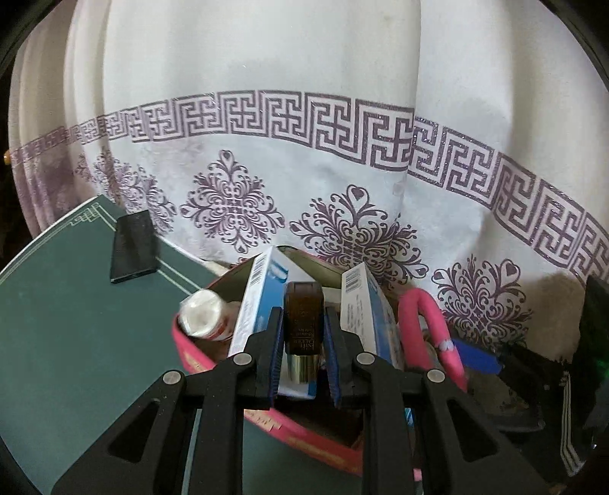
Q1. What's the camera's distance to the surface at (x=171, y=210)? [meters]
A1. 0.279 m.

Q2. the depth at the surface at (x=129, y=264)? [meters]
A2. Maybe 0.269 m.

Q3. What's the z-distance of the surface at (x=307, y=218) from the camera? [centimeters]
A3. It's about 23.7 cm away.

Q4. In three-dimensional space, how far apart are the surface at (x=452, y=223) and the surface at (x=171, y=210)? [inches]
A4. Estimated: 12.9 in.

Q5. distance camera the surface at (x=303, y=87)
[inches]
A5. The depth is 6.2 in.

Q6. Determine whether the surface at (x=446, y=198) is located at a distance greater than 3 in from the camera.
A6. Yep

